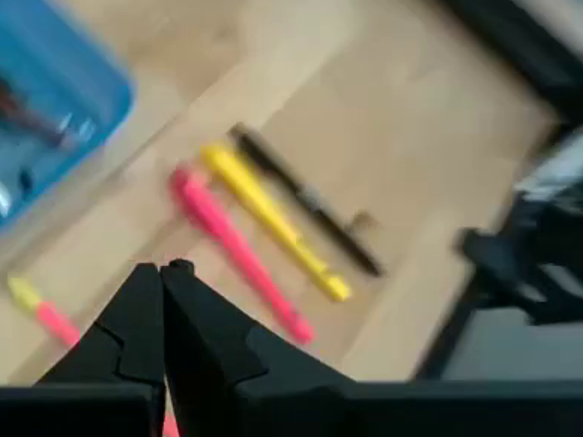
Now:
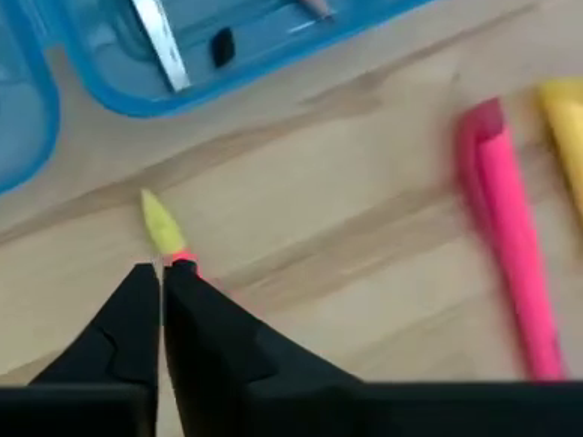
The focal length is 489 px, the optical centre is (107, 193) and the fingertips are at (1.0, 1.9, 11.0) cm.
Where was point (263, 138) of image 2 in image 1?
[68, 223]
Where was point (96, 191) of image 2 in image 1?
out of view
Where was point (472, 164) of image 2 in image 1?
[187, 198]
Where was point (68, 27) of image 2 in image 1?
out of view
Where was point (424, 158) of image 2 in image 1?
[161, 205]
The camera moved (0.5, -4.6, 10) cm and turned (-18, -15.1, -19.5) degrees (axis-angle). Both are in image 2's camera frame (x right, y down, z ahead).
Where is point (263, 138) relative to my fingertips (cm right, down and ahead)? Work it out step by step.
Match in image 1: (68, 223)
Lens distortion: small
With the camera's turn undone = (68, 223) rotated by (18, 15.1, 19.5) degrees = (216, 75)
Shift in y = 75 − 138 = -63 px
Pixels from centre = 75 − 193 = -118 px
Depth = (focal length × move down − pixels from centre × move ahead) / shift = (489 × (-4.6) − (-118) × 10) / (-63) = (-2249.4 − (-1180)) / (-63) = -1069.4 / (-63) = 17.0 cm
Right of the camera = (x − centre x) × depth / focal length = (263 − 107) × 17.0 / 489 = 5.4 cm
Down from the camera = (y − centre y) × depth / focal length = (138 − 193) × 17.0 / 489 = -1.9 cm
Offset = (right, down, depth) − fingertips = (5.4, -1.9, 17.0) − (1.0, 1.9, 11.0) = (4.4, -3.8, 6.0) cm
Would closing now pinch that exact spot? no
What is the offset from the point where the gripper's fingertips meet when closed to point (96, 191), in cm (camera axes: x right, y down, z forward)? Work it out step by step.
Match in image 1: out of view, so can't triangulate
Depth by eye ≈ 17.4 cm
Right of the camera = (x − centre x) × depth / focal length = (96 − 107) × 17.4 / 489 = -0.4 cm
Down from the camera = (y − centre y) × depth / focal length = (191 − 193) × 17.4 / 489 = -0.1 cm
Offset = (right, down, depth) − fingertips = (-0.4, -0.1, 17.4) − (1.0, 1.9, 11.0) = (-1.4, -2.0, 6.4) cm
Would closing now pinch that exact spot? no
